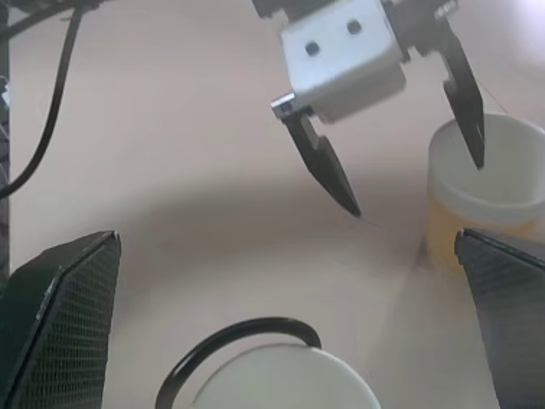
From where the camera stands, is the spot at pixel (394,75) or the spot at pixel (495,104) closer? spot at pixel (394,75)
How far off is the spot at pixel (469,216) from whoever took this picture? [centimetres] 32.2
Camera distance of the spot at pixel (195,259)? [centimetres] 38.8
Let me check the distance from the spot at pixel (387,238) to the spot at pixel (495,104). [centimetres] 16.9
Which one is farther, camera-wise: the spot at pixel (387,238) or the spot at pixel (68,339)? spot at pixel (387,238)
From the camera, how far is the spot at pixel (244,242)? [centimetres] 39.5
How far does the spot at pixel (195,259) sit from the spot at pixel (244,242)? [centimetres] 3.6
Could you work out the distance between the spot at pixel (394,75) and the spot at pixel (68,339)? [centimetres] 21.7
